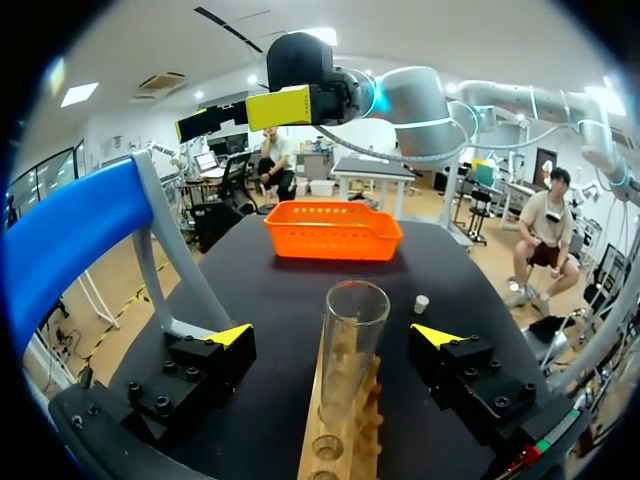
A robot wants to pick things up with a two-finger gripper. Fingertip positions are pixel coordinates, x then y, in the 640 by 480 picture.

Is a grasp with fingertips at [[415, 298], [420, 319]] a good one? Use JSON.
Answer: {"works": true}

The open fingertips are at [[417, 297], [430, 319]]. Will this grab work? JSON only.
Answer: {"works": true}

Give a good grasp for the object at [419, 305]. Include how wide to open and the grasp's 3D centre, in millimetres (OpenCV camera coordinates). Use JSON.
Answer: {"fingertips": [[408, 304], [430, 312]], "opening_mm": 42, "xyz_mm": [152, 100, 328]}

